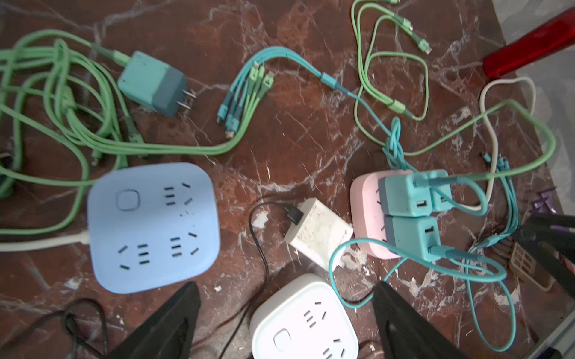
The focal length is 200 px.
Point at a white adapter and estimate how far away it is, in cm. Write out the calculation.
Location: (300, 325)
Endpoints: (252, 316), (347, 316)
Size in the image = 347 - 252 = 95 px
Physical size ≈ 10.0 cm
Depth = focal length * physical size / size in the image = 200 * 10.0 / 95 = 21.1 cm
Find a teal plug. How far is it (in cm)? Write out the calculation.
Location: (412, 233)
Endpoints: (412, 218), (412, 255)
Size in the image = 255 - 218 = 37 px
Physical size ≈ 3.6 cm
Depth = focal length * physical size / size in the image = 200 * 3.6 / 37 = 19.5 cm
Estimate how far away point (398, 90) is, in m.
0.307
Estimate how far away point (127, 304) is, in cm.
18.7
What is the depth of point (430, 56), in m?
0.334
